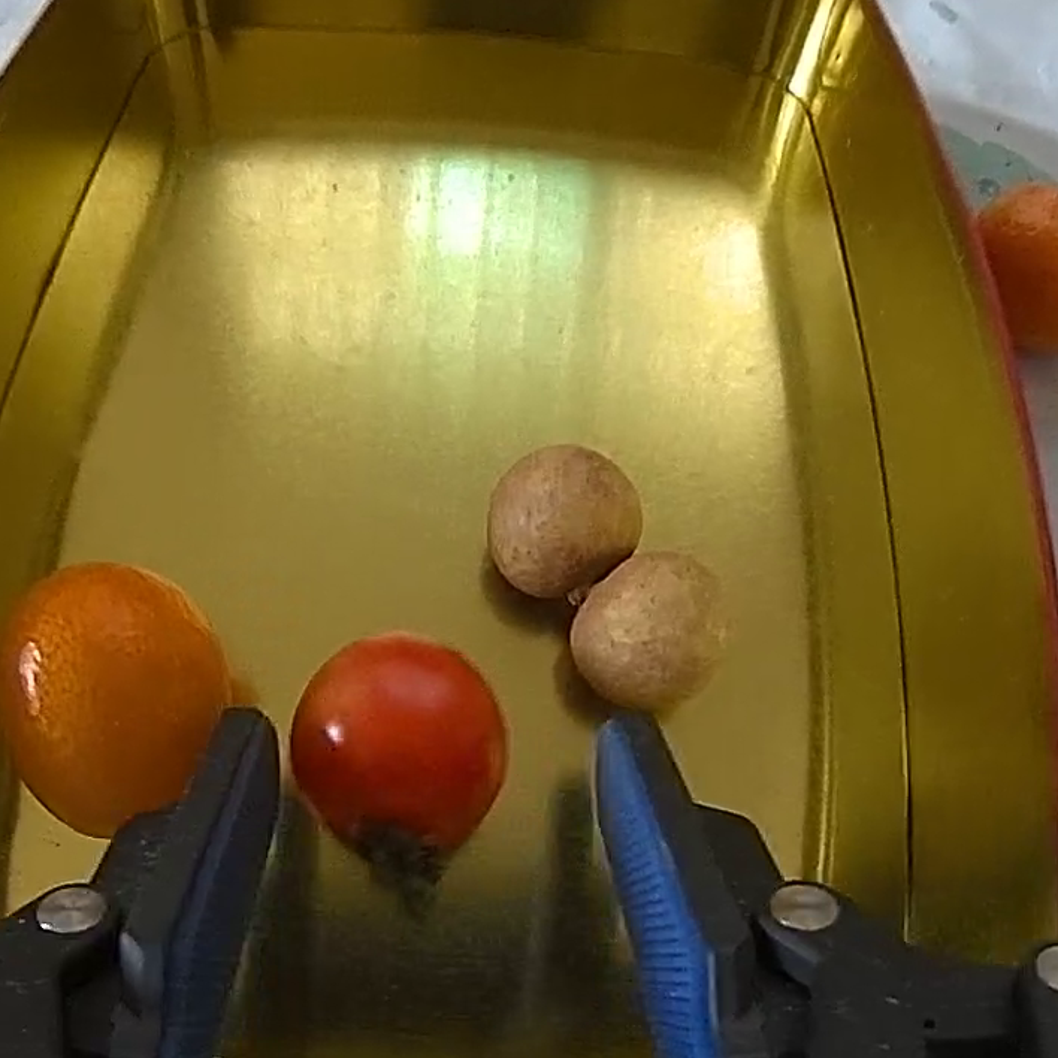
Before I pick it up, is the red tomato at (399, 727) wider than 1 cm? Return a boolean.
True
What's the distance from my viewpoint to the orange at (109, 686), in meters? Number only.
0.116
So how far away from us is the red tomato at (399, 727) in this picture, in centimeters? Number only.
11.9
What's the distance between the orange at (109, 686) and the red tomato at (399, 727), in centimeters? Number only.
3.9
